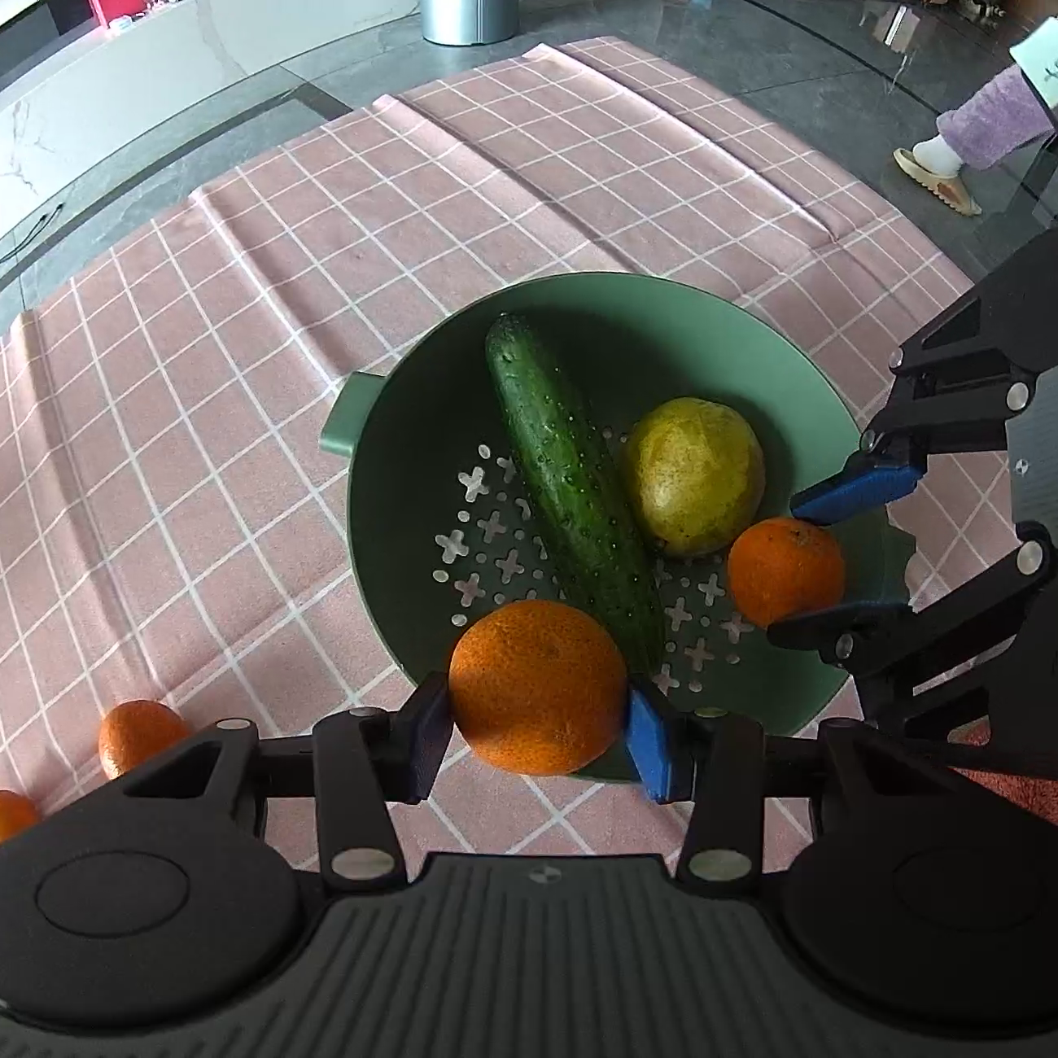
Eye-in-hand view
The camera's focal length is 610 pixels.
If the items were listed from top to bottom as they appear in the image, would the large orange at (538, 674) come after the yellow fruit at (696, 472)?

yes

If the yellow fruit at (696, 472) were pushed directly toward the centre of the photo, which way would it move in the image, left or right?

left

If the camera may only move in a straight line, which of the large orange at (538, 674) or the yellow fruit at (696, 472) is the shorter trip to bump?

the large orange

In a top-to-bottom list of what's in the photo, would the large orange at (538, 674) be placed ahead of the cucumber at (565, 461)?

no

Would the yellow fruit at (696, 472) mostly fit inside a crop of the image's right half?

yes

